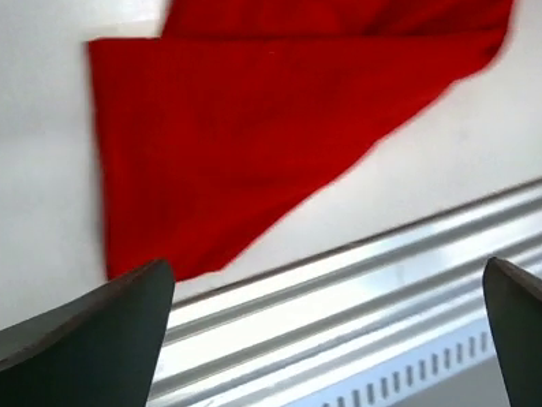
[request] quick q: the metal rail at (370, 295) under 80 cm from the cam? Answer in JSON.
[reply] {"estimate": true}
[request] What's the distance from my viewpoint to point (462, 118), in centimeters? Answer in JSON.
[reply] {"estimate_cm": 32.7}
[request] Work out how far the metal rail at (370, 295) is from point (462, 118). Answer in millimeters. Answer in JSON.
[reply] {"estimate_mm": 127}
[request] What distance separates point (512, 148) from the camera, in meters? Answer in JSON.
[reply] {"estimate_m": 0.348}
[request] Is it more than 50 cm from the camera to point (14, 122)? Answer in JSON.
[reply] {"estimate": false}
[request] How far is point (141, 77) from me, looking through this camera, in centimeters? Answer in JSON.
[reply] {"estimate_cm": 25.0}
